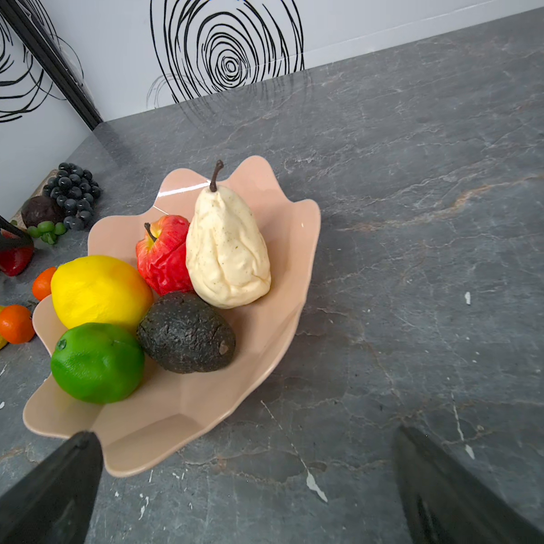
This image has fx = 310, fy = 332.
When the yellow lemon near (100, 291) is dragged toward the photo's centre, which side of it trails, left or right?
left
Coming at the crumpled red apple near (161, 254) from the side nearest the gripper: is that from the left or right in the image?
right
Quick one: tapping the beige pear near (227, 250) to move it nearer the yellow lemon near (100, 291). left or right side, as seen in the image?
right
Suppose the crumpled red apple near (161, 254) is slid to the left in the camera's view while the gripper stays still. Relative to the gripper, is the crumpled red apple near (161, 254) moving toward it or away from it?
away from it
